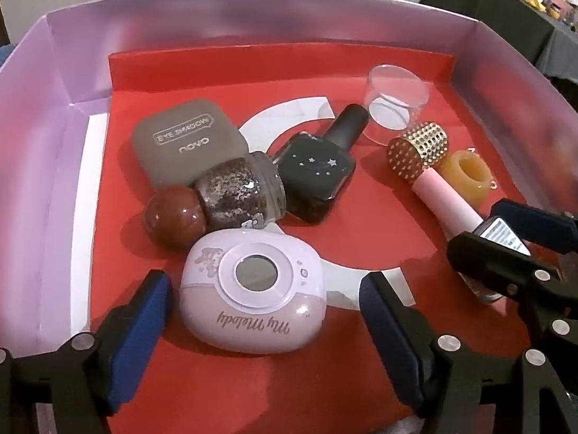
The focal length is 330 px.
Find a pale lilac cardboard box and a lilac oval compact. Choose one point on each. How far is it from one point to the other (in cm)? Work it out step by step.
Pale lilac cardboard box: at (3, 151), depth ≈ 10.3 cm
Lilac oval compact: at (254, 301), depth ≈ 9.8 cm
Difference in the image plane ≈ 11.7 cm
Depth difference = 10.3 − 9.8 = 0.5 cm
Distance = √(difference in the image plane² + depth difference²) = √(11.7² + 0.5²) = 11.7 cm
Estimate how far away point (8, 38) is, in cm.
90.2
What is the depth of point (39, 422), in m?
0.077
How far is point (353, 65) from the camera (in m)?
0.208
